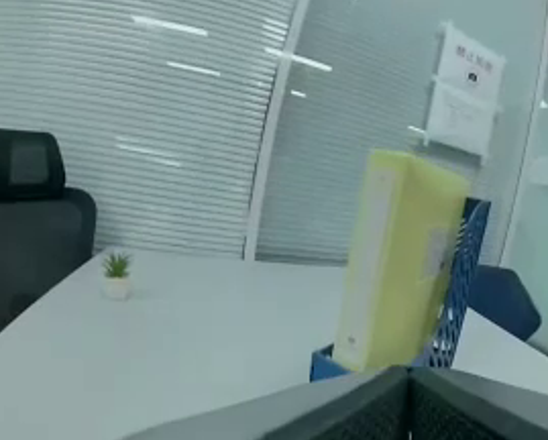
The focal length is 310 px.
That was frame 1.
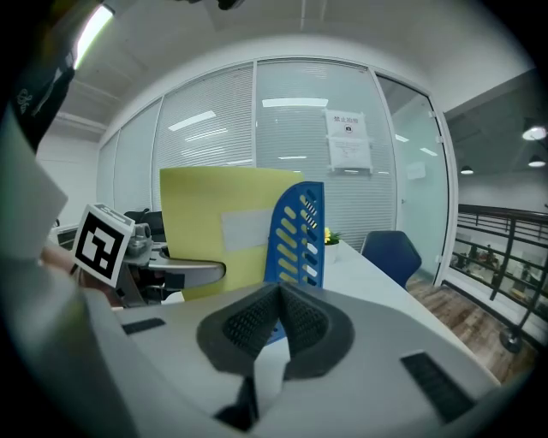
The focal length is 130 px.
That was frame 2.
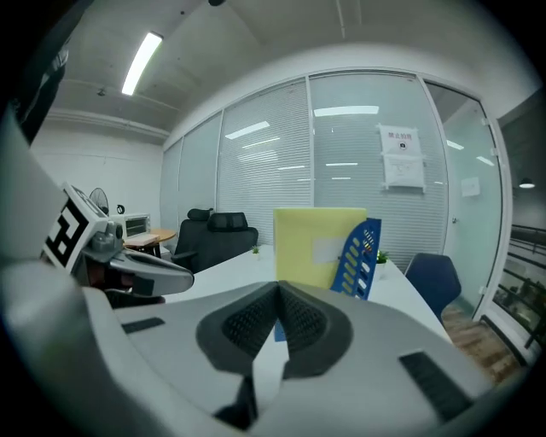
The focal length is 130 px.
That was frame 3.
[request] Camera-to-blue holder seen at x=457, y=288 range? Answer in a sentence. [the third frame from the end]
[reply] The camera is separated from the blue holder seen at x=457, y=288 by 35.5 centimetres.
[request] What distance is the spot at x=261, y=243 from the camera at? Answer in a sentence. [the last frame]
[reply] The distance between the lens and the spot at x=261, y=243 is 119.7 centimetres.
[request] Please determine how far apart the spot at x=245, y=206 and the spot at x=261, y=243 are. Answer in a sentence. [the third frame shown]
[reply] The direct distance between the spot at x=245, y=206 and the spot at x=261, y=243 works out to 40.5 centimetres.
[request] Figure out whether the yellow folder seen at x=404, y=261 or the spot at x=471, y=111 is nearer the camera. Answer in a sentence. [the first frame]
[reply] Comparing the spot at x=471, y=111 with the yellow folder seen at x=404, y=261, the nearer to the camera is the yellow folder seen at x=404, y=261.
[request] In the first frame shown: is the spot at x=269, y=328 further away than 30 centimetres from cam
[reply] yes
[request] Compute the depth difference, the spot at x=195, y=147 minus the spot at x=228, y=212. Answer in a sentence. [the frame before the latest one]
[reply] The distance from the camera to the spot at x=195, y=147 exceeds that to the spot at x=228, y=212 by 72.1 centimetres.
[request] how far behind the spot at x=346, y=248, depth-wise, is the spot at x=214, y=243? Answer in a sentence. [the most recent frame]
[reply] Along the depth axis, the spot at x=214, y=243 lies beyond the spot at x=346, y=248 by 79.3 centimetres.
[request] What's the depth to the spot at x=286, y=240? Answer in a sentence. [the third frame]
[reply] The spot at x=286, y=240 appears at a camera distance of 25.0 centimetres.
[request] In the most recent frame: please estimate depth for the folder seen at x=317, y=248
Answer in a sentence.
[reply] The camera is separated from the folder seen at x=317, y=248 by 26.0 centimetres.
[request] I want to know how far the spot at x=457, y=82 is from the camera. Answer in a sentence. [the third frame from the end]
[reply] The estimated depth of the spot at x=457, y=82 from the camera is 97.0 centimetres.
